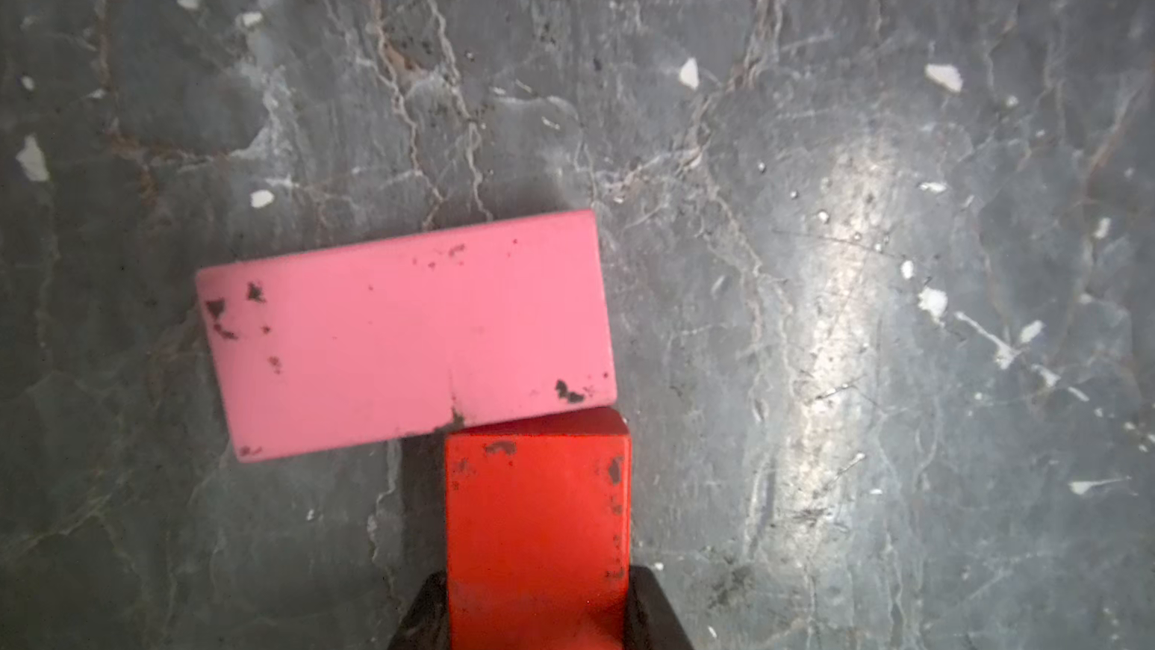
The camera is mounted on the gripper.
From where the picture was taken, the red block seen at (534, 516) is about seven centimetres away.
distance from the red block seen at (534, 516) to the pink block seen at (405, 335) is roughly three centimetres
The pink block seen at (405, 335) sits seven centimetres from the camera.
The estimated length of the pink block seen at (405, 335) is six centimetres.
